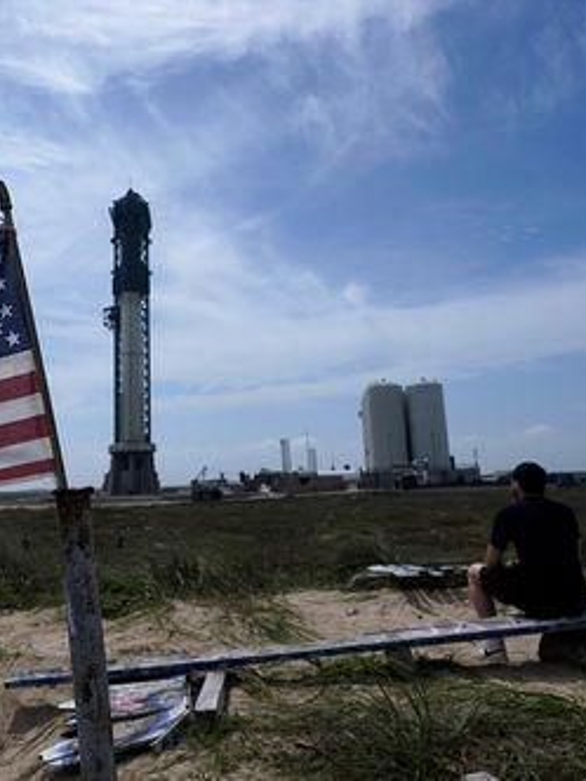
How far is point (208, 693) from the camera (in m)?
5.371
